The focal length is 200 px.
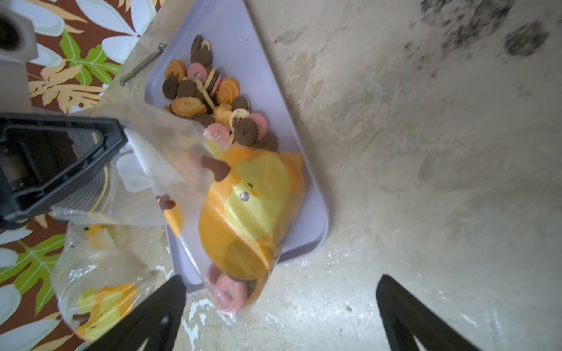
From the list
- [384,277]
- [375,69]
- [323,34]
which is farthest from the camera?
[323,34]

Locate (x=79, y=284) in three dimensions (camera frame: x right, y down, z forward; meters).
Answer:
(-0.361, 0.183, 0.353)

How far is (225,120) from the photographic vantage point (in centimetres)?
24.4

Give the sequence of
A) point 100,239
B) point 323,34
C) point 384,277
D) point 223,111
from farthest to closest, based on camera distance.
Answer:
point 100,239, point 223,111, point 323,34, point 384,277

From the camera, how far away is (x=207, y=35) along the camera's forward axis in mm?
302

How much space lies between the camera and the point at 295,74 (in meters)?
0.216

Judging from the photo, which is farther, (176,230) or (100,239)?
(100,239)

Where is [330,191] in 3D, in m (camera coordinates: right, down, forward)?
(0.049, 0.015, 0.189)

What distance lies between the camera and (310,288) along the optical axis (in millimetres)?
196

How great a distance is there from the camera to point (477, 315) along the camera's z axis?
131 mm

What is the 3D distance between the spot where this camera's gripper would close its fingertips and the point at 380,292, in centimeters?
4.7

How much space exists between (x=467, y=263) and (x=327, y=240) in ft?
0.323

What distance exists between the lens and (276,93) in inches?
8.85

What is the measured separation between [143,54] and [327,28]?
1.459 feet

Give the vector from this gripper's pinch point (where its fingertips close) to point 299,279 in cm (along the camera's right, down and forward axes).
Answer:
(1.9, 5.0, 10.8)

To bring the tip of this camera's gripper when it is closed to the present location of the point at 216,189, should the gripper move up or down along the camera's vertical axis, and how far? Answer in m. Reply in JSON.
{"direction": "up", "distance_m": 0.041}

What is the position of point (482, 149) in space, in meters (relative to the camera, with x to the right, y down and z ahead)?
(0.137, -0.016, 0.133)

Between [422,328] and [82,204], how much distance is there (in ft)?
0.668

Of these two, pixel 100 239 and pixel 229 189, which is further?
pixel 100 239

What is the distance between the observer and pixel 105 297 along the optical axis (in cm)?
33.9

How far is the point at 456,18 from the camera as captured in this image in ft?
0.469

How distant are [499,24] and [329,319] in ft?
0.810

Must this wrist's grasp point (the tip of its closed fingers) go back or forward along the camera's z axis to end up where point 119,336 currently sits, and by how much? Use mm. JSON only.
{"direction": "back", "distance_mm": 35}

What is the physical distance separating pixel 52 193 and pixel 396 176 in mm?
248

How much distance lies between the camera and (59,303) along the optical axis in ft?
1.162

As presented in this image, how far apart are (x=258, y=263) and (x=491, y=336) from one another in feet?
0.517

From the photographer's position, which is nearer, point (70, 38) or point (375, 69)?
point (375, 69)
